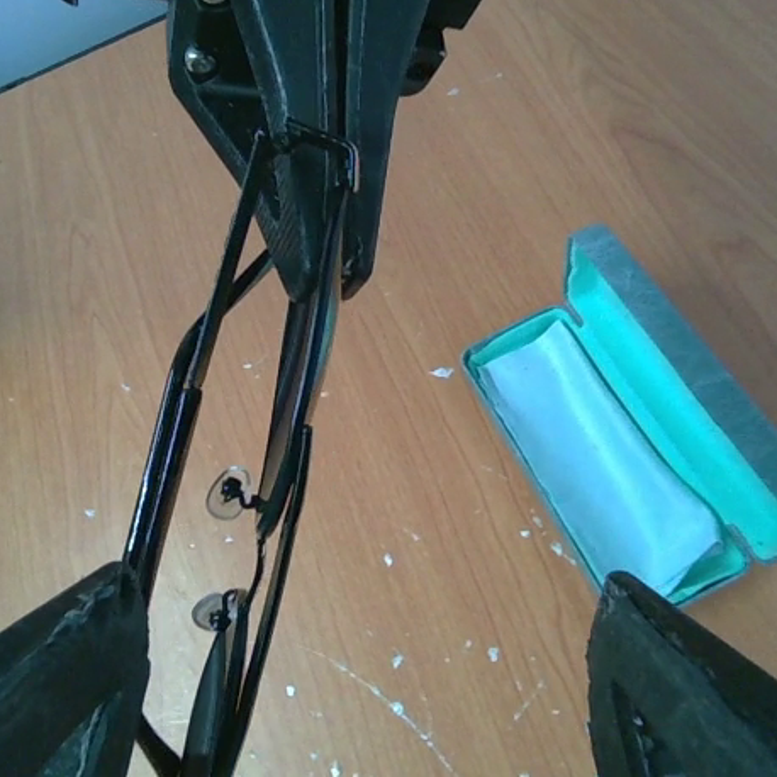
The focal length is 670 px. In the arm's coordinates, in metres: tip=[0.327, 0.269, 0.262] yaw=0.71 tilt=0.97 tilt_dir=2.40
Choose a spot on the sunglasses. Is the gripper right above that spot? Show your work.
Sunglasses: pixel (165, 455)
Going straight down, the gripper lands at: (464, 672)
Error right in the picture ≈ -0.035 m
Error up in the picture ≈ 0.024 m
Picture right, in the arm's axes = (cos(yaw), sin(yaw)) = (cos(0.71), sin(0.71)) = (0.758, 0.652)
Picture up, in the arm's axes = (-sin(yaw), cos(yaw)) = (-0.652, 0.758)
Move = error right × picture right + error up × picture up = -0.035 × (0.758, 0.652) + 0.024 × (-0.652, 0.758) = (-0.042, -0.005) m
Target = tip + move = (0.327, 0.269) + (-0.042, -0.005) = (0.285, 0.264) m
Distance to move = √((-0.042)² + (-0.005)²) = 0.042 m
Lined up (within 0.02 m)? 0.042 ≥ 0.02, so no
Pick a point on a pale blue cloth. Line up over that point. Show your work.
Pale blue cloth: pixel (589, 447)
Going straight down, the gripper lands at: (464, 672)
Error right in the picture ≈ 0.072 m
Error up in the picture ≈ 0.104 m
Picture right, in the arm's axes = (cos(yaw), sin(yaw)) = (cos(0.71), sin(0.71)) = (0.758, 0.652)
Picture up, in the arm's axes = (-sin(yaw), cos(yaw)) = (-0.652, 0.758)
Move = error right × picture right + error up × picture up = 0.072 × (0.758, 0.652) + 0.104 × (-0.652, 0.758) = (-0.013, 0.126) m
Target = tip + move = (0.327, 0.269) + (-0.013, 0.126) = (0.314, 0.395) m
Distance to move = √((-0.013)² + 0.126²) = 0.127 m
Lined up to begin with (within 0.02 m)? 0.127 ≥ 0.02, so no
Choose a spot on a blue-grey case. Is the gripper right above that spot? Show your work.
Blue-grey case: pixel (742, 430)
Going straight down, the gripper lands at: (464, 672)
Error right in the picture ≈ 0.117 m
Error up in the picture ≈ 0.080 m
Picture right, in the arm's axes = (cos(yaw), sin(yaw)) = (cos(0.71), sin(0.71)) = (0.758, 0.652)
Picture up, in the arm's axes = (-sin(yaw), cos(yaw)) = (-0.652, 0.758)
Move = error right × picture right + error up × picture up = 0.117 × (0.758, 0.652) + 0.080 × (-0.652, 0.758) = (0.037, 0.137) m
Target = tip + move = (0.327, 0.269) + (0.037, 0.137) = (0.364, 0.406) m
Distance to move = √(0.037² + 0.137²) = 0.142 m
Lined up (within 0.02 m)? 0.142 ≥ 0.02, so no
